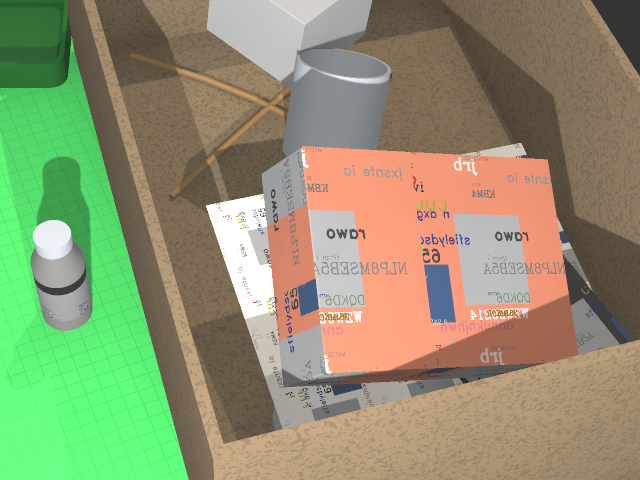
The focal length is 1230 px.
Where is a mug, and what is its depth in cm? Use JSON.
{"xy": [336, 100], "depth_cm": 99.6}
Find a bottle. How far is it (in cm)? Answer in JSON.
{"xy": [60, 277], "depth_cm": 99.3}
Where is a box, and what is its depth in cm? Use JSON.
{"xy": [414, 266], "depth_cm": 85.3}
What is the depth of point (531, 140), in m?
1.168
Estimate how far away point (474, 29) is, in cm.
124.8
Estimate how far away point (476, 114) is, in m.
1.226
